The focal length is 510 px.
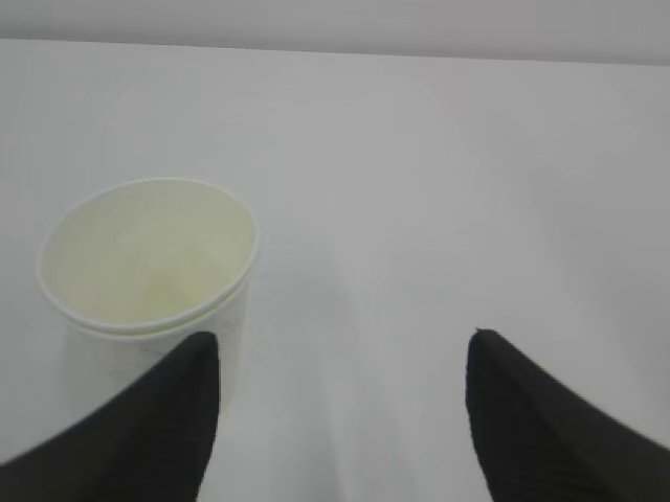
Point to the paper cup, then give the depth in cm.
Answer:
[148,281], 22.8 cm

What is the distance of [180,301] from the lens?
24.3 centimetres

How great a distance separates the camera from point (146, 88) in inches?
16.74

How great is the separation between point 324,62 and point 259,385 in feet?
1.159

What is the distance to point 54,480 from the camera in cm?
6.5

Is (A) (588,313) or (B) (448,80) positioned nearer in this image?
(A) (588,313)

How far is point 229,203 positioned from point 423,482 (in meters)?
0.136

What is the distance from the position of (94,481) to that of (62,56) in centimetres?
47.3

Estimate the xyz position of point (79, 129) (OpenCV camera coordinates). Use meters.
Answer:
(-0.183, -0.075, 0.371)

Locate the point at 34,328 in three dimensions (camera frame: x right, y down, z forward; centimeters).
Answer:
(-14.2, 4.5, 24.4)

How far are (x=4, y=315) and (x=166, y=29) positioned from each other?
34.9cm

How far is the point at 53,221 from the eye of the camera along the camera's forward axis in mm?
299

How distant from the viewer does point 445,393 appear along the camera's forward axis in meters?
0.240

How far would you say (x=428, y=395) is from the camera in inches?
9.40

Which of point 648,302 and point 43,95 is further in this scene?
point 43,95

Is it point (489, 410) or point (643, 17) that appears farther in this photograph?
point (643, 17)

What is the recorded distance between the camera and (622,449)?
0.073m

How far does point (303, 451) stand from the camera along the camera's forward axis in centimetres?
21.4
